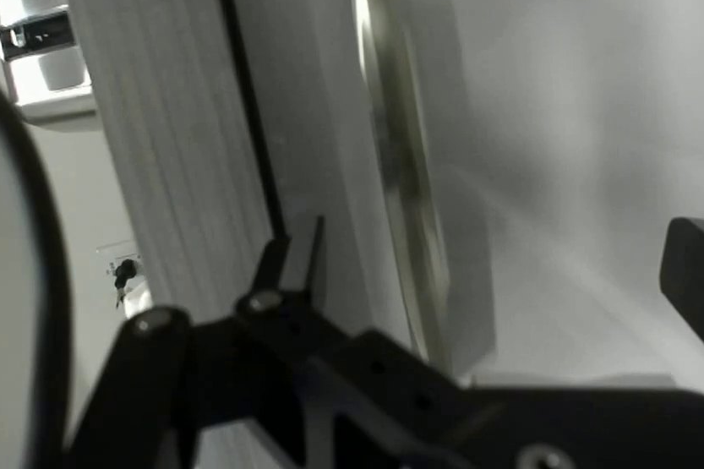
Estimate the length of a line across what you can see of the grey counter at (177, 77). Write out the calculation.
Real size ≈ 3.6 cm
Opposite edges: (96, 96), (233, 65)
Apparent size = √((233 - 96)² + (96 - 65)²) = 140 px
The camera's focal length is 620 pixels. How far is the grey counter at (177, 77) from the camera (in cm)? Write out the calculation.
Distance from the camera = focal length · real size / apparent size = 620 · 3.6 / 140 = 15.9 cm
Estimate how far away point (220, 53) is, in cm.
16.5
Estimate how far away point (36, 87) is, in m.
0.518
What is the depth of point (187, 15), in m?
0.162
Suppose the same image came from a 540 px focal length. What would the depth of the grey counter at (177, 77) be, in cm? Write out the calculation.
Distance from the camera = focal length · real size / apparent size = 540 · 3.6 / 140 = 13.9 cm
